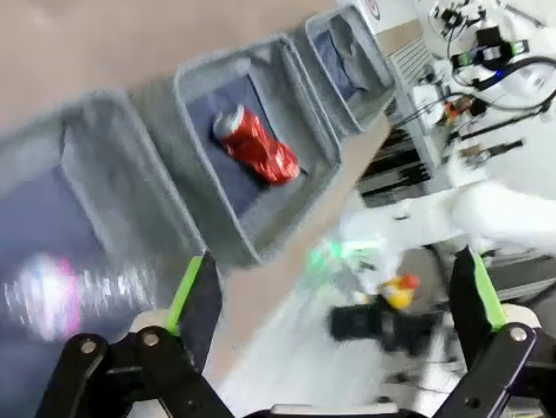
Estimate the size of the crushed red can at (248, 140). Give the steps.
True span ≈ 13.0 cm
Opposite edges: (220, 112), (288, 181)
Apparent span = √((288 − 220)² + (181 − 112)²) = 97 px
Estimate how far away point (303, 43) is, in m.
0.696
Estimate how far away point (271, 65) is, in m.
0.638
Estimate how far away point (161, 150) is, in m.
0.408
